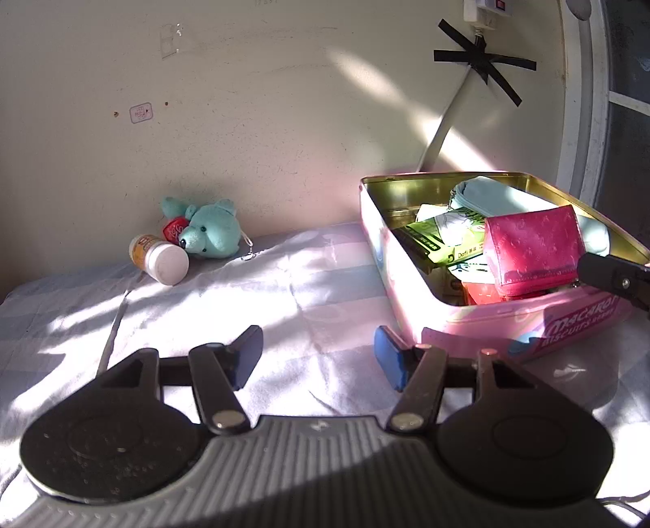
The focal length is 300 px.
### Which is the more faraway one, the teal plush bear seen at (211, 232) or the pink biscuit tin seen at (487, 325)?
The teal plush bear

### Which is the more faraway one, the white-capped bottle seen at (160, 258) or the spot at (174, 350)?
The white-capped bottle seen at (160, 258)

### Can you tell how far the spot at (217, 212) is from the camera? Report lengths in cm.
About 36.5 centimeters

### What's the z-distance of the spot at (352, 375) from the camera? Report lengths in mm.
About 217 millimeters

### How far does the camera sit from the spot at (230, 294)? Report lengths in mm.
About 321 millimeters

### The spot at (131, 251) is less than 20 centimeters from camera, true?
No

